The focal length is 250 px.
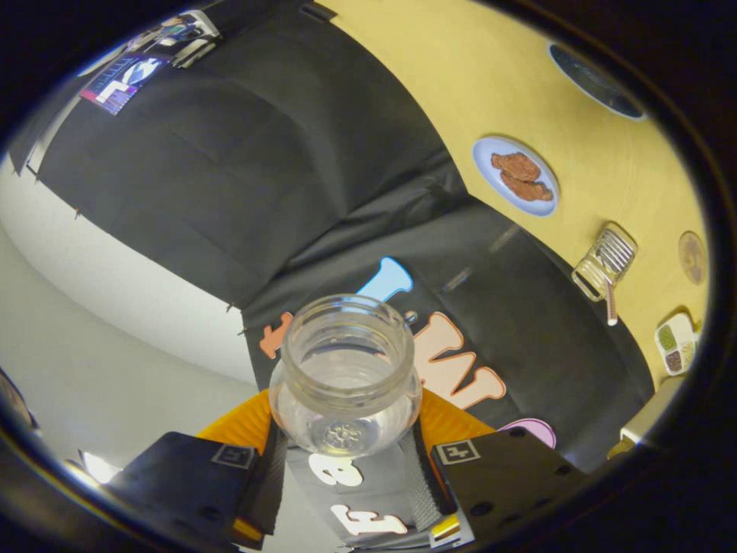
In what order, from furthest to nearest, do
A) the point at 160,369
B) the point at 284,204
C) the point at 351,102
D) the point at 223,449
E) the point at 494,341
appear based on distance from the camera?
1. the point at 160,369
2. the point at 284,204
3. the point at 351,102
4. the point at 494,341
5. the point at 223,449

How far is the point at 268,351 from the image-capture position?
1.214m

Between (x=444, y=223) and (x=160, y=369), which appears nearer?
(x=444, y=223)

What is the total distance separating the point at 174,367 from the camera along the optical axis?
2.068m

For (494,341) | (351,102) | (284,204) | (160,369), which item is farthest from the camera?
(160,369)

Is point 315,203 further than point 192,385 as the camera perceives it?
No

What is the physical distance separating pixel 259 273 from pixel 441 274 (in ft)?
3.484

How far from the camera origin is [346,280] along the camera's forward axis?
3.335 ft

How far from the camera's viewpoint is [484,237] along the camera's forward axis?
72.0 cm

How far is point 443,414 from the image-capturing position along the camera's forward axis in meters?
0.100

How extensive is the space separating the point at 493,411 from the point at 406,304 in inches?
18.32

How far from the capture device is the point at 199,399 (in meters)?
2.022

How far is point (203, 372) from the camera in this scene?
2.303 m

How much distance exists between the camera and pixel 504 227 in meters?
0.687

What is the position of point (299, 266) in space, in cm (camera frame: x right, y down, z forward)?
(-36.6, -6.5, 129.5)

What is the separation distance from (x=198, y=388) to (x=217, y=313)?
1.360 metres

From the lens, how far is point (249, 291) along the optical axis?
4.938 feet

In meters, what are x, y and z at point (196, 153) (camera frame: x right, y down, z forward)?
(-0.635, -0.550, 0.675)

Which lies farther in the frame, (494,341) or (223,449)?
(494,341)

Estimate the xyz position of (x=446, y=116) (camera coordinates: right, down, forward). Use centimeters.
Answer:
(16.6, -37.4, 39.5)

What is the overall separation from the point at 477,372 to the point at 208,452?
666 millimetres

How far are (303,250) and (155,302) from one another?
1.565 m

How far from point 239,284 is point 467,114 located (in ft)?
5.031
